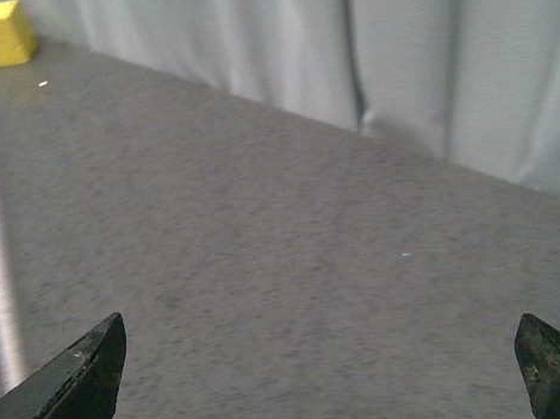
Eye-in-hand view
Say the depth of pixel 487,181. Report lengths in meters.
0.381 m
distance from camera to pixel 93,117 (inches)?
19.8 in
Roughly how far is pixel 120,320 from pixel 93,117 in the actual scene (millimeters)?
455 mm
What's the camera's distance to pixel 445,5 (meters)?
0.332 m
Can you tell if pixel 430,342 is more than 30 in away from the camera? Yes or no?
No
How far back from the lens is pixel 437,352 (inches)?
10.7 in
